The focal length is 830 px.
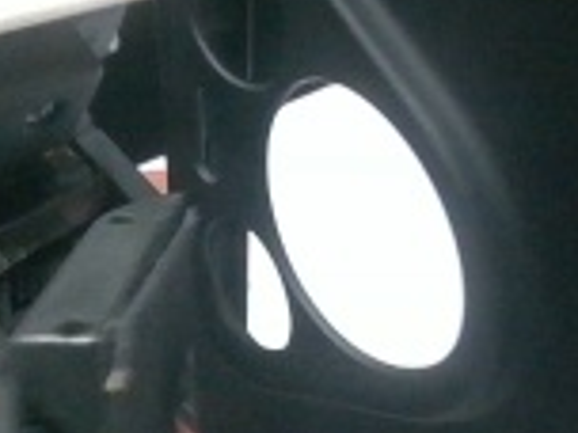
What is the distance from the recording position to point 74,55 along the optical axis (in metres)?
0.16

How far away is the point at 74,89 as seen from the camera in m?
0.17

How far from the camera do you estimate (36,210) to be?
0.18 meters

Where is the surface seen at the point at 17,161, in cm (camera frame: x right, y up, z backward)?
(-5.7, 1.2, -17.6)

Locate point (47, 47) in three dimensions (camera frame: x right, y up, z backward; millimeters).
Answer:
(-45, 32, -155)

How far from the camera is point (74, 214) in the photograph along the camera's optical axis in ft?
0.60

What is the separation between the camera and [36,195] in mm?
180

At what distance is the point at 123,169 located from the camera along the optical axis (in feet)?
0.63

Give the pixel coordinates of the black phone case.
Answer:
[560, 275]

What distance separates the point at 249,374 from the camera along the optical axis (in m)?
0.12

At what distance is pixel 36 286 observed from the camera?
0.590 ft
